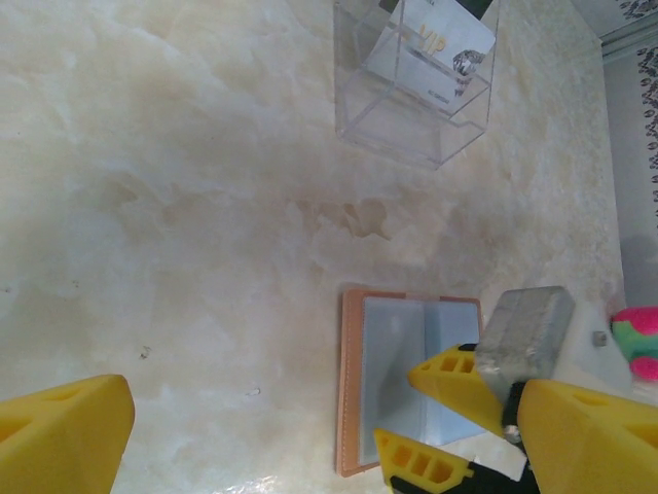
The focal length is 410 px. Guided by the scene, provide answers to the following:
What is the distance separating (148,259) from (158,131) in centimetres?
5.8

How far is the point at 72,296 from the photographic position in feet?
0.499

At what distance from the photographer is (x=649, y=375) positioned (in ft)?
1.668

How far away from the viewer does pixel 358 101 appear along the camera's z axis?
26.7cm

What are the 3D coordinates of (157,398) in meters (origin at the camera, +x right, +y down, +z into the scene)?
(-0.069, 0.062, 0.168)

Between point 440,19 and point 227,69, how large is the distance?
0.138m

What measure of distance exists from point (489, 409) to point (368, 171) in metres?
0.159

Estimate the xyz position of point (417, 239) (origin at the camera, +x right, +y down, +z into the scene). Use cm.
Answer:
(7.0, -0.8, 29.5)

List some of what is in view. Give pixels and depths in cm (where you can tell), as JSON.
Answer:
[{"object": "card holder", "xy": [395, 350], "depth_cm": 25.3}, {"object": "marble table", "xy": [185, 206], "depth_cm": 18.5}, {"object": "pink plush toy", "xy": [637, 345], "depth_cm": 53.3}, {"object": "clear plastic case", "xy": [410, 113]}]

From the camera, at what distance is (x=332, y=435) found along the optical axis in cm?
22.5

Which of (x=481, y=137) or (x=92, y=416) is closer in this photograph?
(x=92, y=416)

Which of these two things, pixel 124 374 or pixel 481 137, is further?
pixel 481 137

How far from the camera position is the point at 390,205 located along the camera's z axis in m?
0.279

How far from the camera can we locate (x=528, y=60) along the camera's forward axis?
0.477m

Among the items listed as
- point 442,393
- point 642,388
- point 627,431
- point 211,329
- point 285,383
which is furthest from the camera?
point 642,388

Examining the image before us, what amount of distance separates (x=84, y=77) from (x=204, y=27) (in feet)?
0.222

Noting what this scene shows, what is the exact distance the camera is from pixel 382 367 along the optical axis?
0.801 ft

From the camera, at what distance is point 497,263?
0.369 metres
